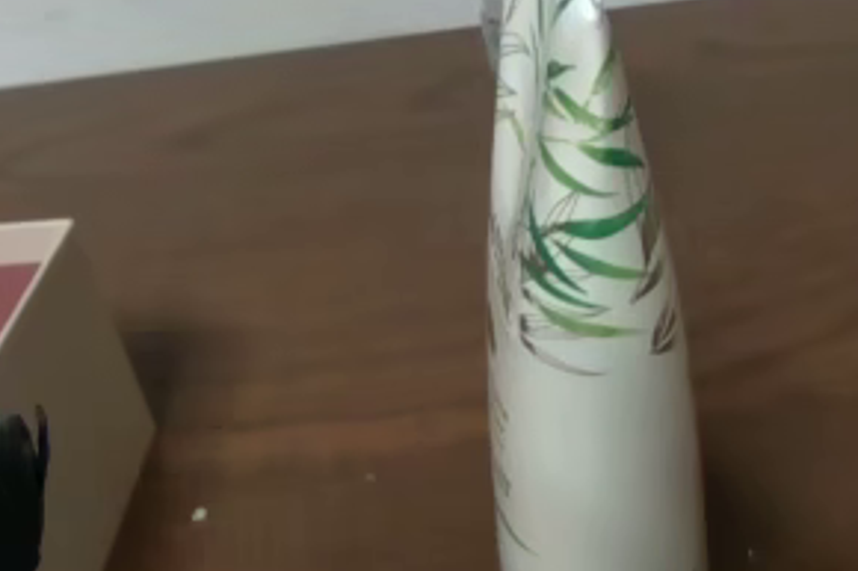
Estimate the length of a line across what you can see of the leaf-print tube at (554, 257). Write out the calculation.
Actual span ~ 3.2 cm
Edges: (490, 262), (667, 251)
Span in the image = sqrt((667 - 490)**2 + (262 - 251)**2) = 177 px
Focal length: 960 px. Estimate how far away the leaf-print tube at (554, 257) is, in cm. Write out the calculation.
Distance from the camera = focal length * actual span / span in the image = 960 * 3.2 / 177 = 17.4 cm
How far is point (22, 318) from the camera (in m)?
0.250
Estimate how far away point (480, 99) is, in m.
0.527
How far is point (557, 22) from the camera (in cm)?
15.2
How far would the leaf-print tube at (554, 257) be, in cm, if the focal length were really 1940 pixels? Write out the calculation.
Distance from the camera = focal length * actual span / span in the image = 1940 * 3.2 / 177 = 35.1 cm
